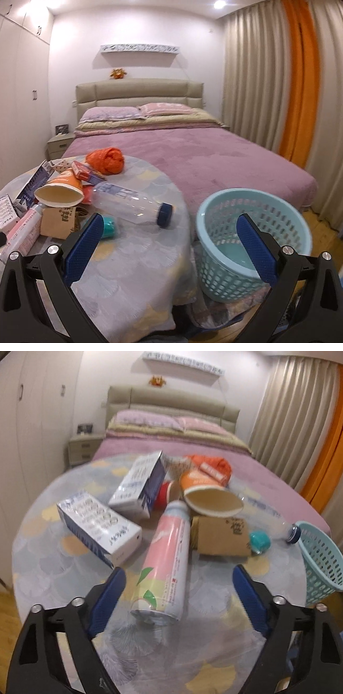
Input: Looking at this photo, what's the depth of the spot at <94, 421>? A rough figure will do. Say it as you would aloud.
Output: One hundred seventy-four centimetres.
Input: Which is the more faraway one, the cardboard sleeve at pixel <221, 537> or the spot at <317, 544>?
Output: The spot at <317, 544>.
Input: Would you say the spot at <302, 455> or the spot at <298, 596> is farther from the camera?
Output: The spot at <302, 455>.
